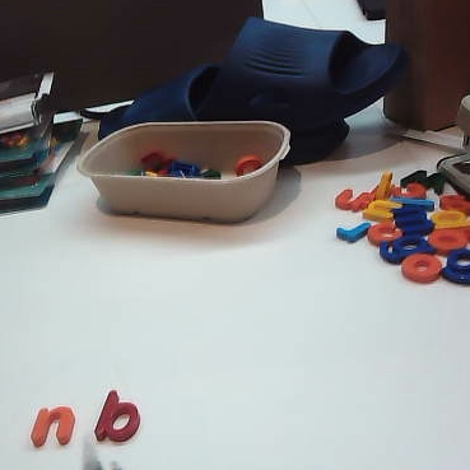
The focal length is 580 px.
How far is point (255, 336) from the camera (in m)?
0.365
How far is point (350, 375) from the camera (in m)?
0.324
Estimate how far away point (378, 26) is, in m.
0.833
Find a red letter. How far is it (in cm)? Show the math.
Position in the image: (116, 408)
Edge pixels: (112, 439), (126, 401)
Span in pixels = sqrt((126 - 112)^2 + (439 - 401)^2) = 40 px
Real span: about 2.4 cm
Distance = focal length * real span / span in pixels = 580 * 2.4 / 40 = 34.8 cm
